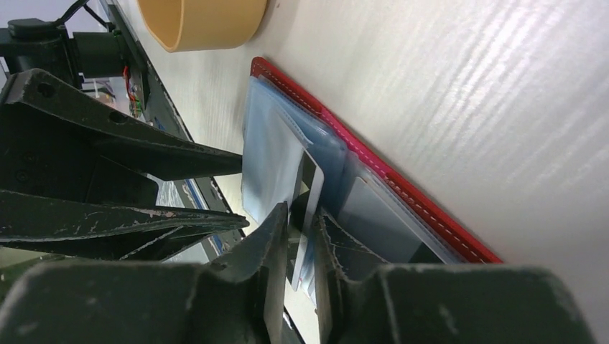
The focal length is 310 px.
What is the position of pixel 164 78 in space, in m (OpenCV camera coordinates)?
(-0.158, -0.108, 0.351)

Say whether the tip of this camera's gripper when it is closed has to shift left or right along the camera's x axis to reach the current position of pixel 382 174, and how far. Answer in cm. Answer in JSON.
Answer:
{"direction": "right", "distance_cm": 3.0}

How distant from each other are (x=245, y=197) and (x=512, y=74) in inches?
6.19

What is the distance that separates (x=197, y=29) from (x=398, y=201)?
0.368ft

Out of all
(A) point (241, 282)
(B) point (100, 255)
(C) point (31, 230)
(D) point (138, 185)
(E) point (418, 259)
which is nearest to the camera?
(A) point (241, 282)

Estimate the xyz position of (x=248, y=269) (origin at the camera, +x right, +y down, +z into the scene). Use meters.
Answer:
(-0.013, 0.023, 0.072)

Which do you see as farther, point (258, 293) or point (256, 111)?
point (256, 111)

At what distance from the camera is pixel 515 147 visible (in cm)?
7.9

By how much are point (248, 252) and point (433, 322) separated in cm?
6.3

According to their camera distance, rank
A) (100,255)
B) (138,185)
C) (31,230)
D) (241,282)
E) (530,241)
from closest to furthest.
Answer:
1. (241,282)
2. (530,241)
3. (31,230)
4. (100,255)
5. (138,185)

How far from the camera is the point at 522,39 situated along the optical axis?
0.238 ft

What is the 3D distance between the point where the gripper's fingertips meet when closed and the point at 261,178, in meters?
0.03

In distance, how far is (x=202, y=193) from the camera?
0.33 metres

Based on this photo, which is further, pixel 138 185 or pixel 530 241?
pixel 138 185

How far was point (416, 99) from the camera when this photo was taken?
9.9 centimetres

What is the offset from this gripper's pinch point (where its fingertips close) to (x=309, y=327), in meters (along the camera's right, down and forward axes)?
(0.006, 0.083, 0.050)

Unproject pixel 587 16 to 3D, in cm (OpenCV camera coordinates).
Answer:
(5.8, -3.2, 6.3)

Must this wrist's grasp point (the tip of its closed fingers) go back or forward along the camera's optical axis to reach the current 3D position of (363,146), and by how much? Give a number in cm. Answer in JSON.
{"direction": "back", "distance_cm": 3.2}

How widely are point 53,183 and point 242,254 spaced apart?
0.14 meters

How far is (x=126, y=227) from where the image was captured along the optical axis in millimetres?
149

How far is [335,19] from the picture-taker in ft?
0.39

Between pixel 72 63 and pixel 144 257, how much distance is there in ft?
1.20

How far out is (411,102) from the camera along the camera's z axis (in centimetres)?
10.0

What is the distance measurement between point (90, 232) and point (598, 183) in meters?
0.18

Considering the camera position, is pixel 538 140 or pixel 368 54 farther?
pixel 368 54

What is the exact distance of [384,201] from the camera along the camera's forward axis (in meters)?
0.11

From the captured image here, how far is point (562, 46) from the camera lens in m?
0.07
